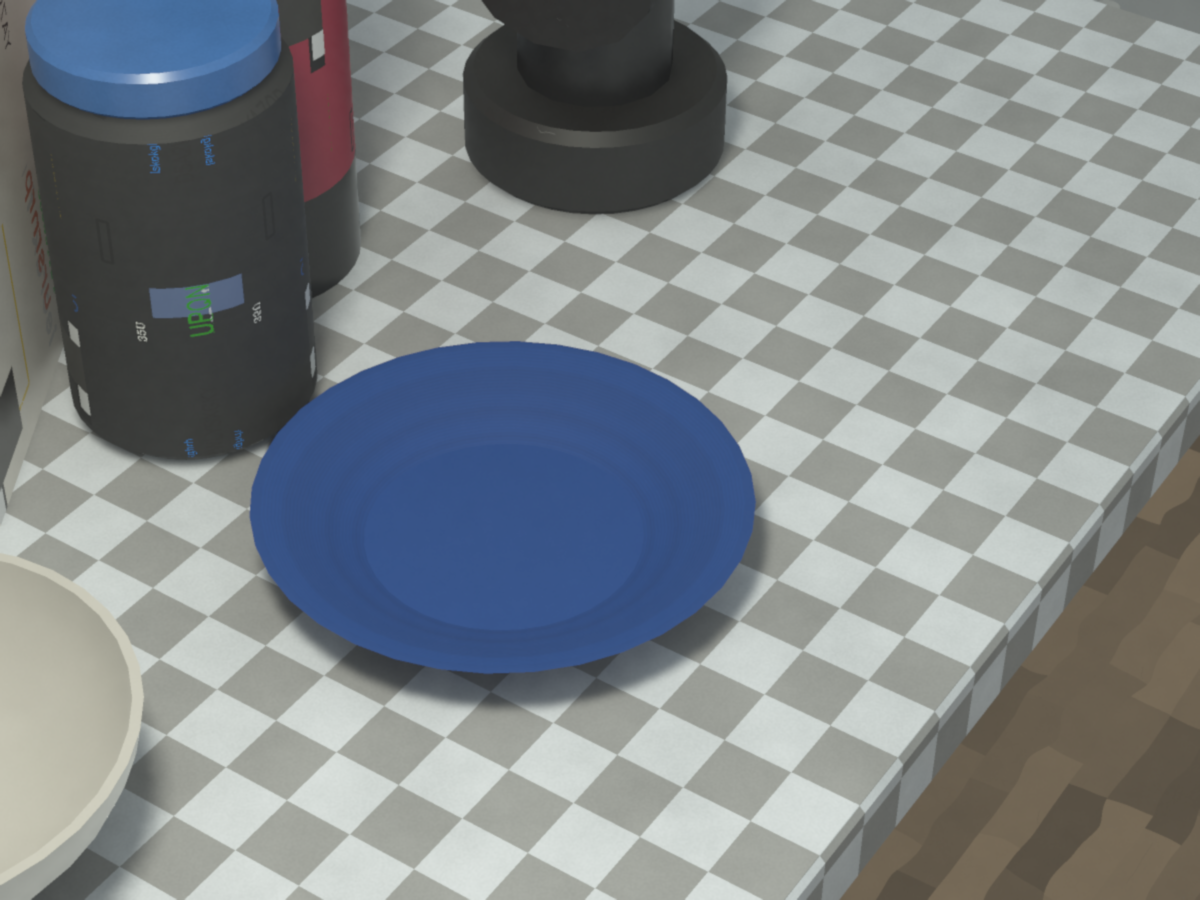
Judging from the image, how far is the jar at <173, 218> from pixel <78, 35>?
[1] 12.0 cm [2] 5.9 cm [3] 24.5 cm [4] 50.2 cm

[2] 5.9 cm

Would you say pixel <196, 746> sits under 40 cm away from the camera?
[1] Yes [2] No

[2] No

Pick the nearer of pixel <1015, 569> and pixel <376, 79>.
[1] pixel <376, 79> [2] pixel <1015, 569>

[2] pixel <1015, 569>

At what distance from the camera does the jar at <173, 218> appear?
[1] 74.4 cm [2] 47.3 cm

[1] 74.4 cm

For this image, determine the depth of the plate at <502, 507>.
[1] 53.5 cm [2] 78.8 cm

[2] 78.8 cm

Depth of pixel <180, 841> from the viewer?
[1] 68.8 cm [2] 47.8 cm

[1] 68.8 cm

